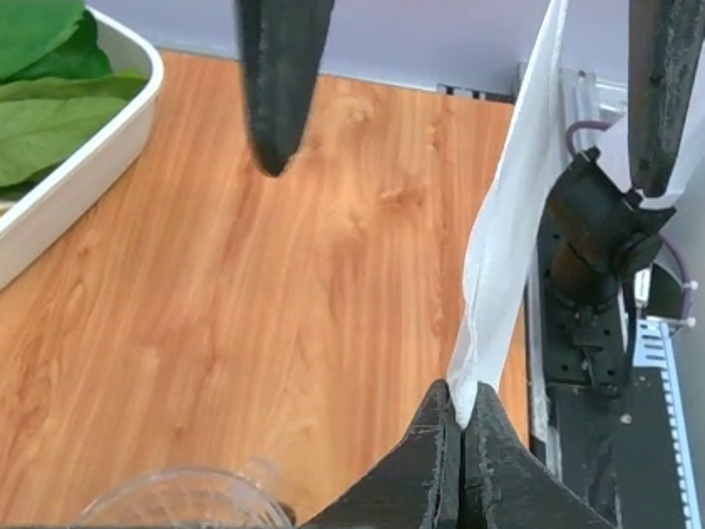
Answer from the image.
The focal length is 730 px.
1. How much is the distance from pixel (141, 64) to pixel (29, 282)? Report lengths in cm. Digits only.
20.7
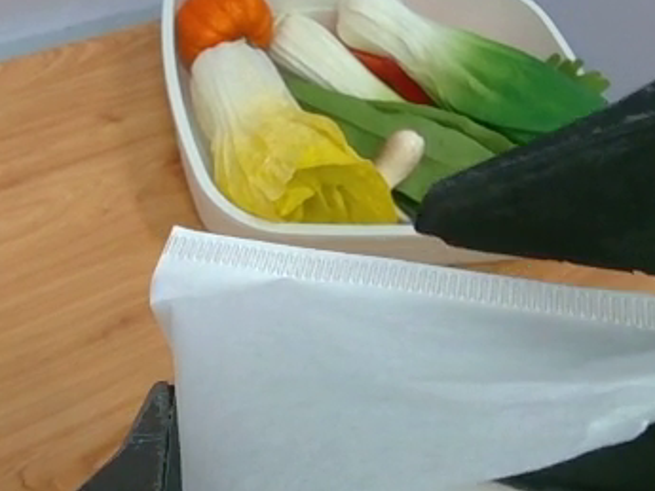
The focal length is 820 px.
2. How much is the distance from pixel (107, 122) to pixel (308, 190)? Report lengths in cm. Digits only.
19.7
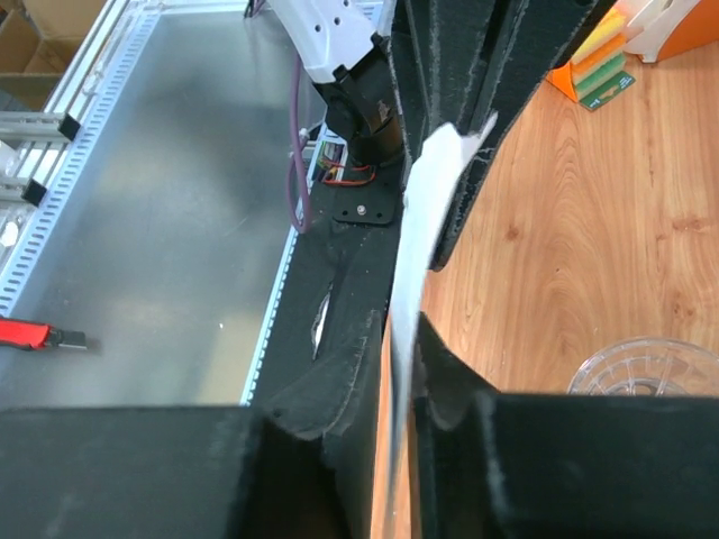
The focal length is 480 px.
3. How much is the distance from pixel (533, 405) to pixel (282, 158)? Report lengths in cm. Digits only.
60.1
